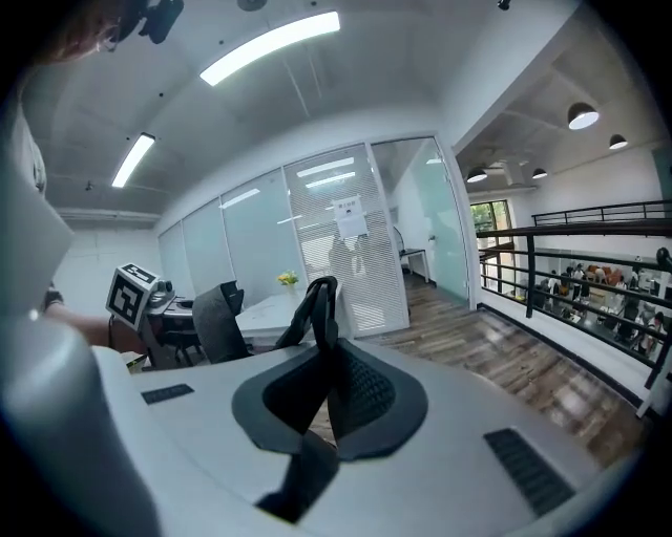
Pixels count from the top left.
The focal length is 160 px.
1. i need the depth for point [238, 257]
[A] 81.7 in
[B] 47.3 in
A
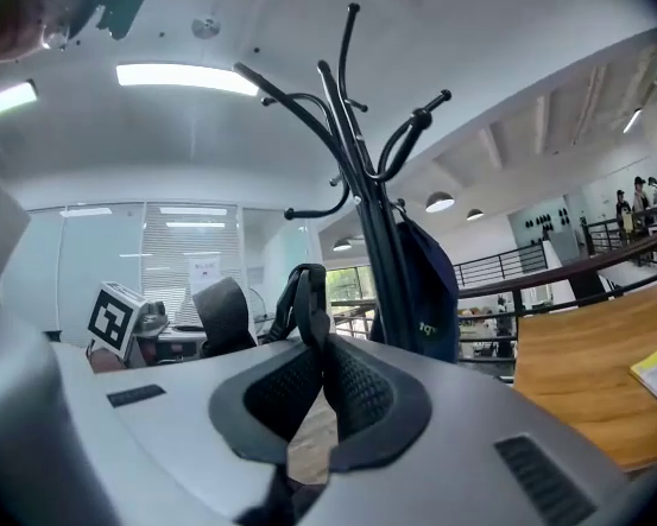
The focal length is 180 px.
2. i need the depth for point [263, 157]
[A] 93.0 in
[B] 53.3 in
A
